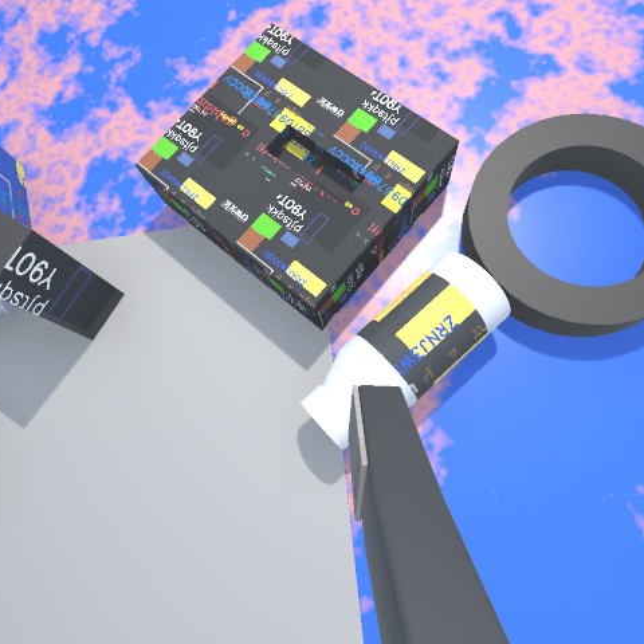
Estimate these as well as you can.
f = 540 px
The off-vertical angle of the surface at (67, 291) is 0°.
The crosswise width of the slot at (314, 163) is 0.019 meters.
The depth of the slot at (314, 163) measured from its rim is 0.013 meters.
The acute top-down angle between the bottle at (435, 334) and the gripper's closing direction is 44°.
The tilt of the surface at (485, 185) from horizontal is 0°.
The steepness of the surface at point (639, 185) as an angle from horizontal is 90°.
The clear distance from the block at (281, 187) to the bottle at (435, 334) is 0.019 meters.
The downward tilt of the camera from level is 74°.
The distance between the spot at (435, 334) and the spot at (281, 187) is 0.104 meters.
